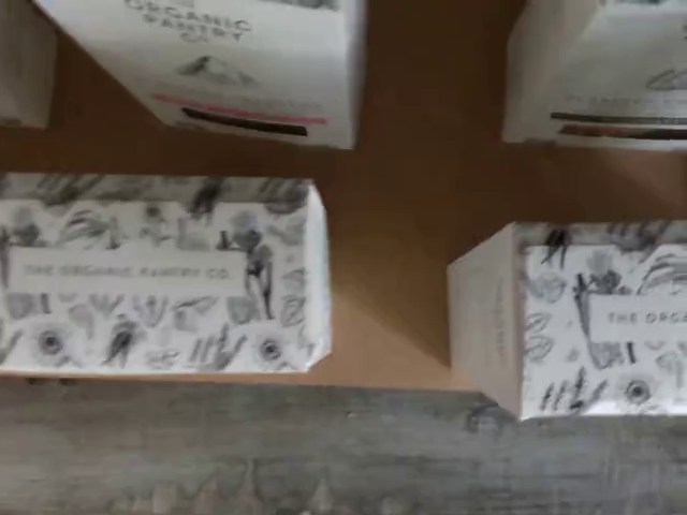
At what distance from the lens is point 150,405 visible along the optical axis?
0.458 m

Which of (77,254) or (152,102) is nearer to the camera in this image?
(77,254)

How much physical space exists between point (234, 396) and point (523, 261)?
0.988 ft

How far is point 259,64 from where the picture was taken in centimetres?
28.0

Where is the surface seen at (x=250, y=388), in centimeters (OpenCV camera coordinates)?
(-7.3, 8.5, 46.0)

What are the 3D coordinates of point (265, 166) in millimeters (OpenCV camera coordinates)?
(-54, -64, 402)

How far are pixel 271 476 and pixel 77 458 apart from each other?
0.443 ft

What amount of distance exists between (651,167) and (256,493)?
33.5 cm

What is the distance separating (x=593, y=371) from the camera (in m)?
0.205

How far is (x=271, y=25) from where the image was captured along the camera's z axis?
9.56 inches

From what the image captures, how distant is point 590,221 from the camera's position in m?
0.398

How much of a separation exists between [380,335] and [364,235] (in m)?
0.062

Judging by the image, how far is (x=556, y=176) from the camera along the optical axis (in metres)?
0.402

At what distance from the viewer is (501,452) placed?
45.4 cm

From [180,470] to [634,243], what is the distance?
35.5 cm

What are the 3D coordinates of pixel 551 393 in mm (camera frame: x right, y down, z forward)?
(63, 39, 206)

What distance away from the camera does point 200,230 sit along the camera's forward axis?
20.9 cm

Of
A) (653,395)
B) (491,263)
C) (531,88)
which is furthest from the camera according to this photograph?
(531,88)

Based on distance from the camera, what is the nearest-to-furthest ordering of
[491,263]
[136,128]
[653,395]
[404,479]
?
[653,395], [491,263], [136,128], [404,479]

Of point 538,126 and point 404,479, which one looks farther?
point 404,479

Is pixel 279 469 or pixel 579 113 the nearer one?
pixel 579 113

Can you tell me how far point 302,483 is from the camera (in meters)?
0.452

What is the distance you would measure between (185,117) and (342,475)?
26.0 cm
